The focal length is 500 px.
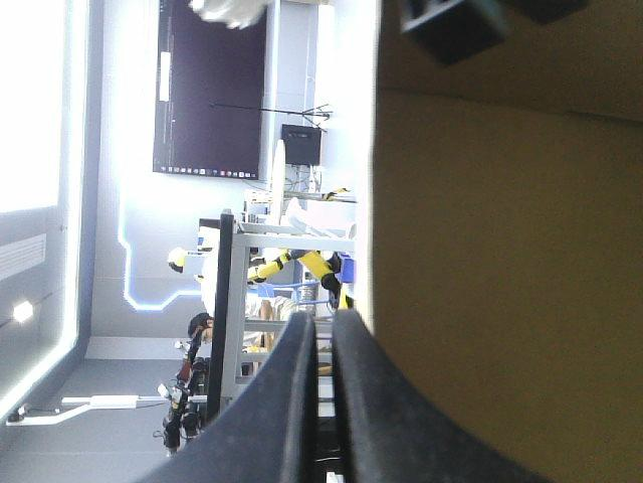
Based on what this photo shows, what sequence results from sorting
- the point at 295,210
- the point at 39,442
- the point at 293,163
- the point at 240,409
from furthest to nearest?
the point at 293,163 > the point at 39,442 > the point at 295,210 > the point at 240,409

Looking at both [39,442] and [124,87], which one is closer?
[39,442]

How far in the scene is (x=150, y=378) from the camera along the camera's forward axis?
5.101m

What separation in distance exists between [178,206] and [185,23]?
6.334 feet

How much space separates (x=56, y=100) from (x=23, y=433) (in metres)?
2.966

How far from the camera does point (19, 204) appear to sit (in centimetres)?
443.7

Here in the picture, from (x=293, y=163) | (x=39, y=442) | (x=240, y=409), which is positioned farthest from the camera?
(x=293, y=163)

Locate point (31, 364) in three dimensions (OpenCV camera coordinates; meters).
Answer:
(-2.680, 1.391, 4.710)

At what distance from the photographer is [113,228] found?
5.469 m

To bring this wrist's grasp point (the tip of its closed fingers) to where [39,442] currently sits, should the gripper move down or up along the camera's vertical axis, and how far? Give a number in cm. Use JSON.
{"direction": "down", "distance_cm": 174.8}

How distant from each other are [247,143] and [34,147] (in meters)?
1.998

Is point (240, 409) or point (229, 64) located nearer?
point (240, 409)

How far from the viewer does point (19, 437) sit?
4.009 m

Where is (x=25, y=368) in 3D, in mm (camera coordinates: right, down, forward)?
(-2690, 1404, 4630)

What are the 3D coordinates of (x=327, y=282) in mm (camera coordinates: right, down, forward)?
(66, 461, 3475)

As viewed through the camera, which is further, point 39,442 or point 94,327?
point 94,327

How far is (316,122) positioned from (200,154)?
4.272 feet

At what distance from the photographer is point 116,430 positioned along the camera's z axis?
408.8 centimetres

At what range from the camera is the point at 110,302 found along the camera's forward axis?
18.257 feet

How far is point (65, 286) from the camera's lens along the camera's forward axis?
5166mm

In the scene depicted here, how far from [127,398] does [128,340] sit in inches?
143.40

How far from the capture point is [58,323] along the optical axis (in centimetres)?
508.6

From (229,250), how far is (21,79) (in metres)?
3.765

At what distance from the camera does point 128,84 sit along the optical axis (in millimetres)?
5340

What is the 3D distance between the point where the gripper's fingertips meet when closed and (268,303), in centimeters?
379.3

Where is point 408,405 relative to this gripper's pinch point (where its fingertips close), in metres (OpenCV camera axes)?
(0.012, -0.003, -0.043)

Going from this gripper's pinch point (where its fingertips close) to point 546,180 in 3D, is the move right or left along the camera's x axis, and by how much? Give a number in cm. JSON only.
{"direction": "right", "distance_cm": 10.3}
